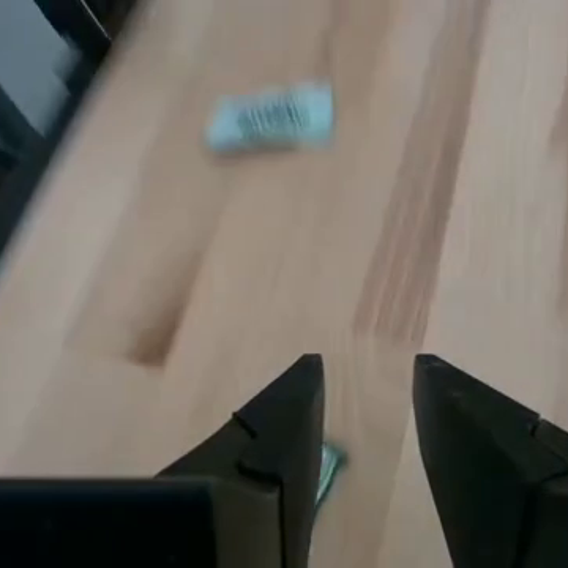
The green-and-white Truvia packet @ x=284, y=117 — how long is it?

5.7 cm

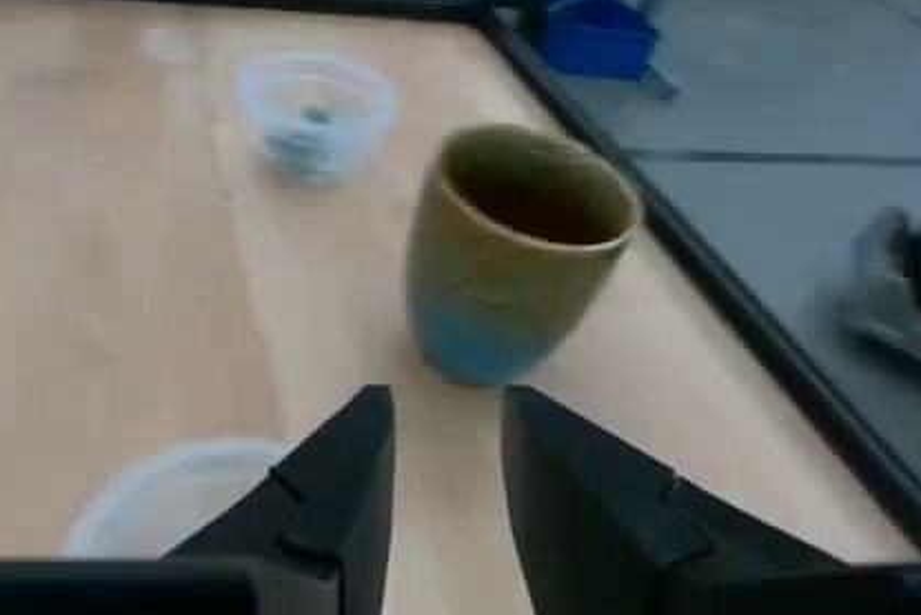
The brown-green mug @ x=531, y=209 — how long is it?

13.3 cm

